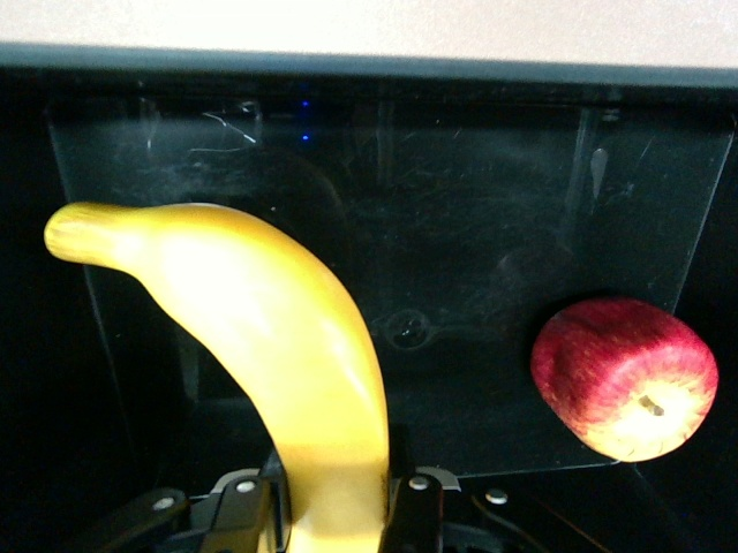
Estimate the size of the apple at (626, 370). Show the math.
Actual size ≈ 6.7 cm
Endpoints: (569, 428), (678, 319)
Size in pixels = √((678 - 569)² + (428 - 319)²) = 154 px
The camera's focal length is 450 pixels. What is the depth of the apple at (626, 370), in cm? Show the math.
Distance from the camera = focal length · actual size / size in pixels = 450 · 6.7 / 154 = 19.6 cm
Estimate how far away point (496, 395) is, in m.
0.26
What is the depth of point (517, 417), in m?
0.27
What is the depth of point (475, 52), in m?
0.18
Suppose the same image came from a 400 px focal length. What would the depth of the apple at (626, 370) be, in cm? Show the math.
Distance from the camera = focal length · actual size / size in pixels = 400 · 6.7 / 154 = 17.4 cm
